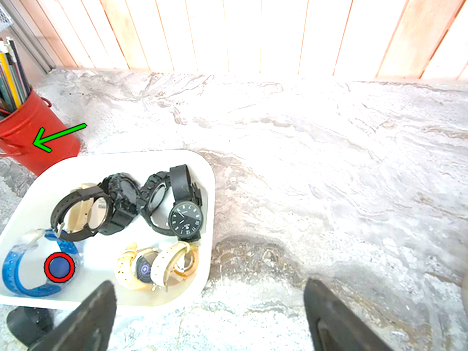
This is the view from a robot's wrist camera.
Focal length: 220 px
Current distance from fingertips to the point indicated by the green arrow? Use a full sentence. From the end effector fingertips to the point indicated by the green arrow it is 38.5 centimetres.
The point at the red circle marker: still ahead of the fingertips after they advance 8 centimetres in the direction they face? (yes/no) yes
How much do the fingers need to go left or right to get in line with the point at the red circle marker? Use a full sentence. Relative to the jaws, the side-to-side position of the point at the red circle marker is 18.8 centimetres left.
